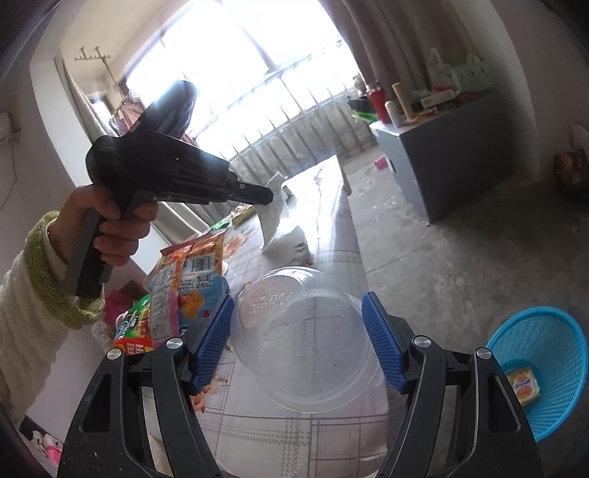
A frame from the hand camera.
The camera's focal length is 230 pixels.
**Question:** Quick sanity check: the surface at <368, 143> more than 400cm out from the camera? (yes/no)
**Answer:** No

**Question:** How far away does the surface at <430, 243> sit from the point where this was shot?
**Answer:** 76.1cm

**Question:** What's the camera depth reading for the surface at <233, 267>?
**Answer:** 40.7cm

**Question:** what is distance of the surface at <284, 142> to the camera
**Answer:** 197.7cm

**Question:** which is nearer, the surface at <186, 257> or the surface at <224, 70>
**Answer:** The surface at <186, 257>

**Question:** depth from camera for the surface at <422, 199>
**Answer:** 78.5cm

